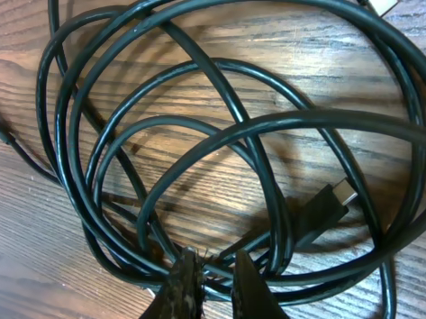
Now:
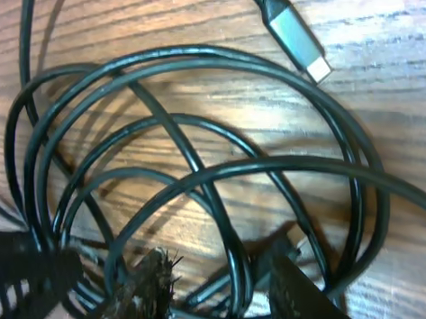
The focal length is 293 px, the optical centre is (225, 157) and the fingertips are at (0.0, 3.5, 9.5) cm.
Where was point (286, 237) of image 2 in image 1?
[332, 194]
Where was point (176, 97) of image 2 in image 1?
[212, 42]
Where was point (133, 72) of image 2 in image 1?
[168, 9]
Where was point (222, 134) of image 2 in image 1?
[264, 81]
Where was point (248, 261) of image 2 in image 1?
[290, 220]
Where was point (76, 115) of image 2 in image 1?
[105, 62]
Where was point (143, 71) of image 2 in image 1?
[179, 7]
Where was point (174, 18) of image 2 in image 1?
out of view
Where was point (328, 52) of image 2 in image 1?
out of view
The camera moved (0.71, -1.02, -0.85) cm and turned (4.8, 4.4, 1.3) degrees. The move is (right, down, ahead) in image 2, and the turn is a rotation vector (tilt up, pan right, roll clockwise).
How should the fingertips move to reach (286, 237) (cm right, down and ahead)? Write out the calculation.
Match in image 1: (332, 194)
Lens distortion: small
Corrected for the turn = (332, 194) rotated by (-4.8, -4.4, -1.3) degrees = (309, 216)
Disparity in x = 309 - 286 = 23 px
Pixels from centre = 309 - 225 = 84 px
Depth = (focal length * move right - pixels from centre * move ahead) / disparity = (293 * 0.71 - 84 * (-0.85)) / 23 = (208.03 - (-71.4)) / 23 = 279.43 / 23 = 12.1 cm
Right of the camera = (x - centre x) * depth / focal length = (286 - 225) * 12.1 / 293 = 2.5 cm
Down from the camera = (y - centre y) * depth / focal length = (237 - 157) * 12.1 / 293 = 3.3 cm
From the fingertips = (right, down, depth) - fingertips = (2.5, 3.3, 12.1) - (0.0, 3.5, 9.5) = (2.5, -0.2, 2.6) cm
Would the fingertips close on that exact spot? no
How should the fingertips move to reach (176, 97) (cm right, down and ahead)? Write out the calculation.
Match in image 1: (212, 42)
Lens distortion: small
Corrected for the turn = (212, 42) rotated by (-4.8, -4.4, -1.3) degrees = (188, 69)
Disparity in y = 69 - 97 = -28 px
Pixels from centre = 69 - 157 = -88 px
Depth = (focal length * move down - pixels from centre * move ahead) / disparity = (293 * (-1.02) - (-88) * (-0.85)) / (-28) = (-298.86 - 74.8) / (-28) = -373.66 / (-28) = 13.3 cm
Right of the camera = (x - centre x) * depth / focal length = (176 - 225) * 13.3 / 293 = -2.2 cm
Down from the camera = (y - centre y) * depth / focal length = (97 - 157) * 13.3 / 293 = -2.7 cm
From the fingertips = (right, down, depth) - fingertips = (-2.2, -2.7, 13.3) - (0.0, 3.5, 9.5) = (-2.2, -6.2, 3.8) cm
Would the fingertips close on that exact spot? no
